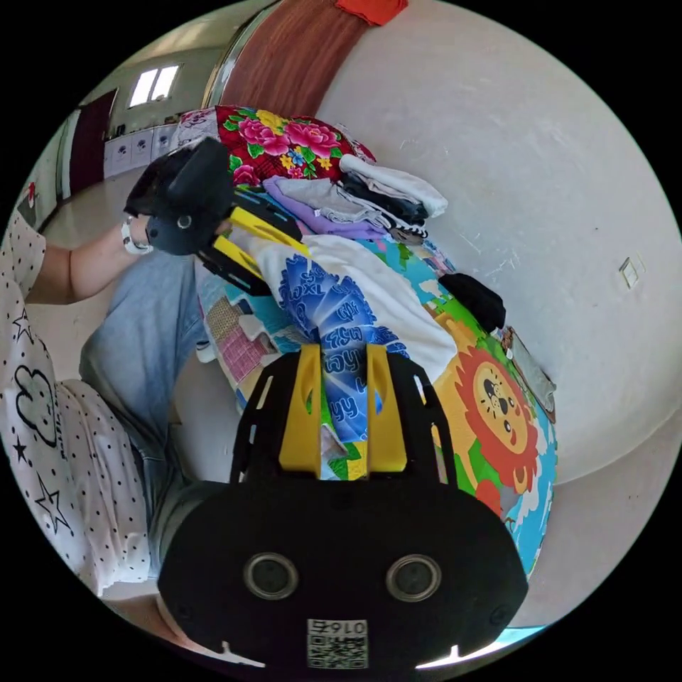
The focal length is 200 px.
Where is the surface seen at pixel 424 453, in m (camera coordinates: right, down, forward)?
(0.029, 0.037, 0.060)

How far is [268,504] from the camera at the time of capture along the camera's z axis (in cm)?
4.2

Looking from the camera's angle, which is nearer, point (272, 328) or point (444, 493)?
point (444, 493)

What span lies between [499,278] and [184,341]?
1.269 meters

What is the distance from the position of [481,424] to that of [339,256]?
444 millimetres

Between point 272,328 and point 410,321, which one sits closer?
point 272,328

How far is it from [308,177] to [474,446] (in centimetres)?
102.7

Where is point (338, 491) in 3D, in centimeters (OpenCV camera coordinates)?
(-0.1, 4.0, 4.7)

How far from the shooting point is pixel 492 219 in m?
0.670

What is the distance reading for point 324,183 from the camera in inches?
24.75

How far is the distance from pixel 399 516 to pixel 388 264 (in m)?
0.621

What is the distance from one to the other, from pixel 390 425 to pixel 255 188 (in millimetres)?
821

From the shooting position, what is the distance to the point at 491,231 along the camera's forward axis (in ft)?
2.298

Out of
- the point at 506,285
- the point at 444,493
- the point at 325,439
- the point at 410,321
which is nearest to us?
the point at 444,493

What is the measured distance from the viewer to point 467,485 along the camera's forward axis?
0.792 ft

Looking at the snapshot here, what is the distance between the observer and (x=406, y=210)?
0.621 metres

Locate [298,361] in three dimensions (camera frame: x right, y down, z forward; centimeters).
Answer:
(-2.2, 0.8, 9.9)

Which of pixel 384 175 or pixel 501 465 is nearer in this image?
pixel 501 465

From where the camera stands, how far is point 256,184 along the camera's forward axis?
1.787ft

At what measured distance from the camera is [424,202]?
57.1cm

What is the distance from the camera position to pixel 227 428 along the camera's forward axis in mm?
665

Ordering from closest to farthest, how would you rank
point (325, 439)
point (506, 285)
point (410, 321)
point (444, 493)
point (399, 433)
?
point (444, 493)
point (399, 433)
point (325, 439)
point (410, 321)
point (506, 285)

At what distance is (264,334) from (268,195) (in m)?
0.581
